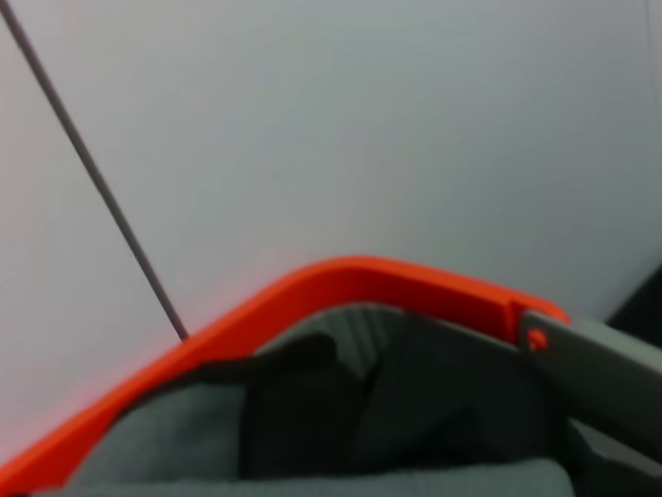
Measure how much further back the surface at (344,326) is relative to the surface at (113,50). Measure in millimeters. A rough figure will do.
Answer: Approximately 79 millimetres
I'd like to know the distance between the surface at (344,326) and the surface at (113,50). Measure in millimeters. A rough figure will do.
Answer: Approximately 172 millimetres
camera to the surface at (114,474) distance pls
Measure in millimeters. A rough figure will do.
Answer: Approximately 283 millimetres
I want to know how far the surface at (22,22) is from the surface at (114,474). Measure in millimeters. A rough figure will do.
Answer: Approximately 172 millimetres
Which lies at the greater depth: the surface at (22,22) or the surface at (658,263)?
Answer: The surface at (658,263)
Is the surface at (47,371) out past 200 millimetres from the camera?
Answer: Yep
